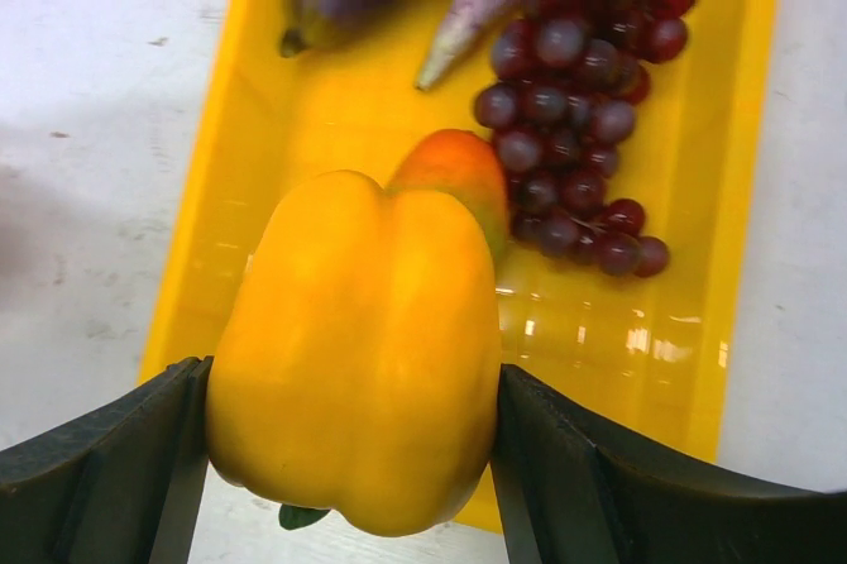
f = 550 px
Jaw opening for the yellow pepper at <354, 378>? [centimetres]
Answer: I'd put it at 6.2 centimetres.
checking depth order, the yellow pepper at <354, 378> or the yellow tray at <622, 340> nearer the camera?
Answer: the yellow pepper
